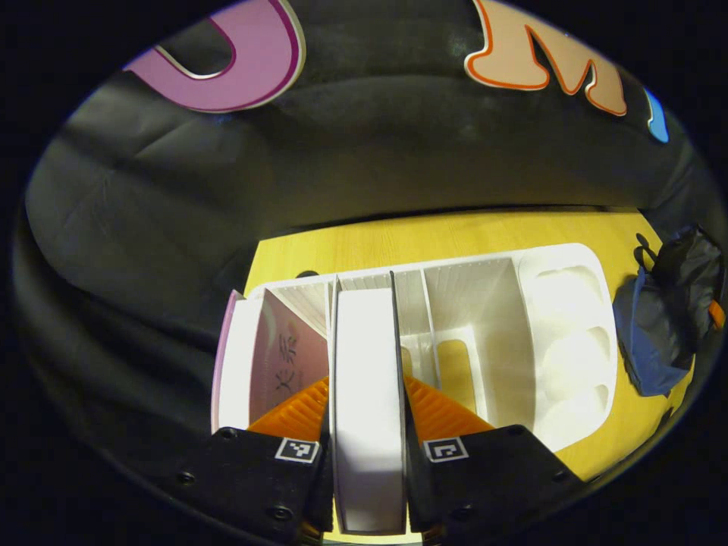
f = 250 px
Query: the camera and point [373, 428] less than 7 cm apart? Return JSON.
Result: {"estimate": false}
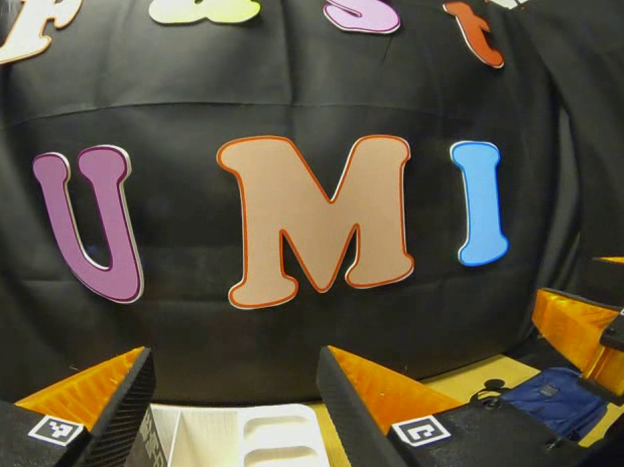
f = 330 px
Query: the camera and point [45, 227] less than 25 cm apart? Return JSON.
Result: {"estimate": false}
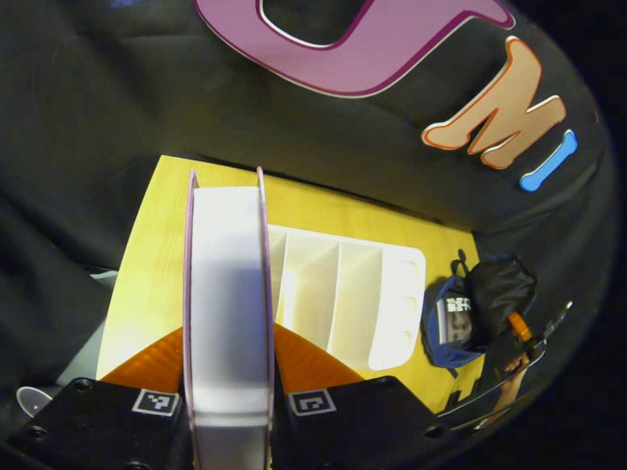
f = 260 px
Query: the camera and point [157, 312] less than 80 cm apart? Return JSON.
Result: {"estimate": true}
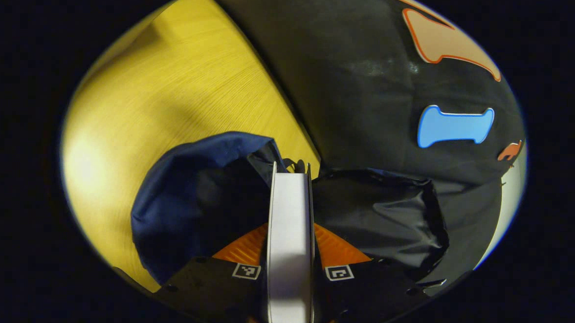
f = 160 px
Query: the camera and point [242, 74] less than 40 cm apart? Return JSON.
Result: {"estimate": true}
